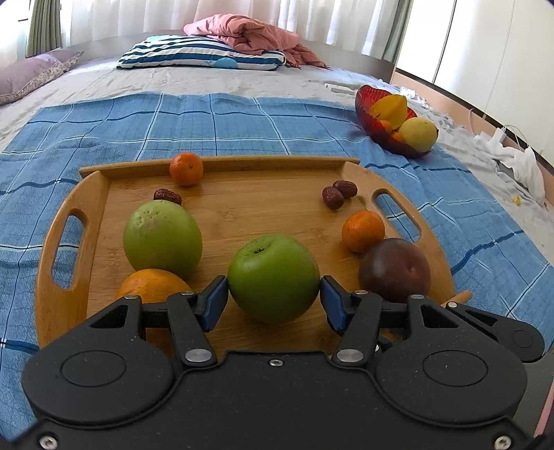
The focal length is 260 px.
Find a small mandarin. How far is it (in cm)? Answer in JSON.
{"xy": [186, 169], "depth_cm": 25.5}
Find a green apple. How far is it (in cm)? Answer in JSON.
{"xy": [273, 277], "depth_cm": 12.7}
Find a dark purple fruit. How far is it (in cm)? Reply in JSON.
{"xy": [394, 270], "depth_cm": 17.8}
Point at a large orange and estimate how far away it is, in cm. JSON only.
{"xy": [152, 284], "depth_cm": 12.8}
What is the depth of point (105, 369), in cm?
4.6
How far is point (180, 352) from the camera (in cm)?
6.0
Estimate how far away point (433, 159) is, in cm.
51.0
